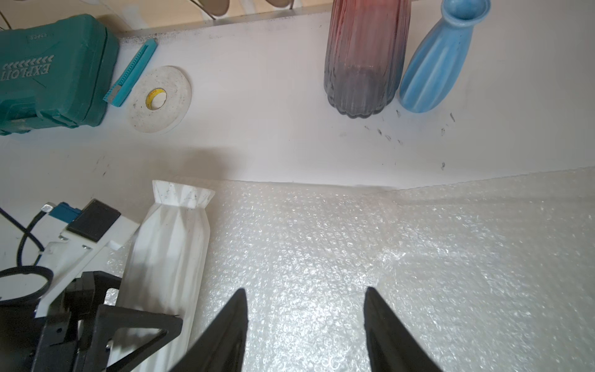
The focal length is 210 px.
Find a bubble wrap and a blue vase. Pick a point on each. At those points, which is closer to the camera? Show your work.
Bubble wrap: pixel (322, 258), depth ≈ 27.4 cm
Blue vase: pixel (434, 64), depth ≈ 21.9 cm
Depths: 21.9 < 27.4
Answer: blue vase
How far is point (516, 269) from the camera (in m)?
0.238
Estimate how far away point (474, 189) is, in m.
0.264
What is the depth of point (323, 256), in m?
0.274
